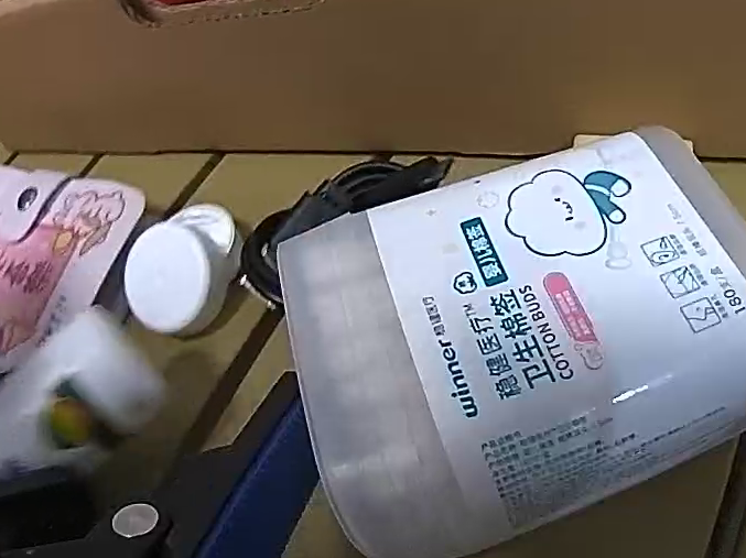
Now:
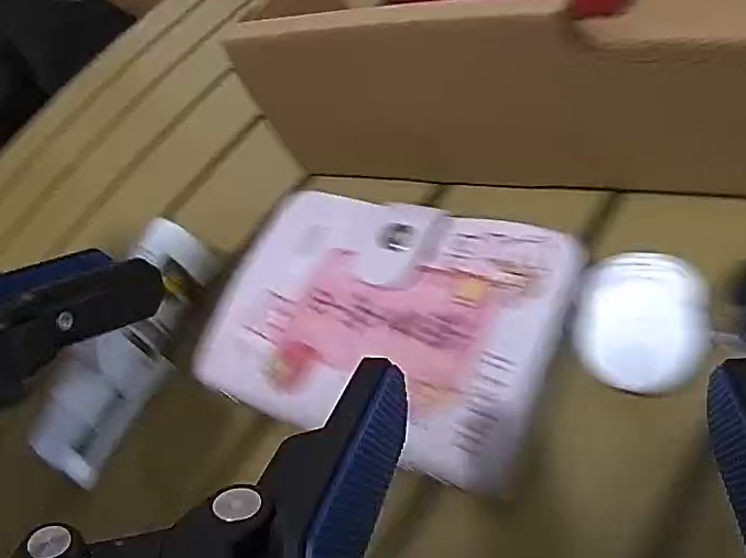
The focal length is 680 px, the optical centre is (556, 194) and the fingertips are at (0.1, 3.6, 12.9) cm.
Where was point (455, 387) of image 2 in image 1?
[32, 325]
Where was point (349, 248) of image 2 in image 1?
[0, 211]
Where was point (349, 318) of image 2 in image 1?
out of view
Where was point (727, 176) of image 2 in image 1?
[326, 133]
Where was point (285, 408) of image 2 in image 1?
out of view
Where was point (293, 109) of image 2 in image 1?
out of view
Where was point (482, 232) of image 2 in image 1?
[85, 191]
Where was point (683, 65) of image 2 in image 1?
[228, 21]
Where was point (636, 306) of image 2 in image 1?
[163, 252]
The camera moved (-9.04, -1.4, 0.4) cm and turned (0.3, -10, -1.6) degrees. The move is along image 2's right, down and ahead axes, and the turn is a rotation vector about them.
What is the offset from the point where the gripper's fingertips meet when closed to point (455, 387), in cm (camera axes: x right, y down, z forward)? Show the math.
Match in image 1: (32, 325)
Lens distortion: too large to triangulate
Depth by eye ≈ 15.7 cm
Right of the camera ≈ -2.4 cm
Down from the camera ≈ 4.6 cm
Offset = (right, down, depth) - fingertips = (-2.4, 4.6, 15.7) - (0.1, 3.6, 12.9) = (-2.5, 1.0, 2.8) cm
Between the fingers? no
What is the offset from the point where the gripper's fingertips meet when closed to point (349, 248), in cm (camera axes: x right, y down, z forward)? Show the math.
Match in image 1: (0, 211)
Lens distortion: too large to triangulate
Depth by eye ≈ 19.3 cm
Right of the camera ≈ -6.1 cm
Down from the camera ≈ 1.6 cm
Offset = (right, down, depth) - fingertips = (-6.1, 1.6, 19.3) - (0.1, 3.6, 12.9) = (-6.2, -2.0, 6.4) cm
Between the fingers? no
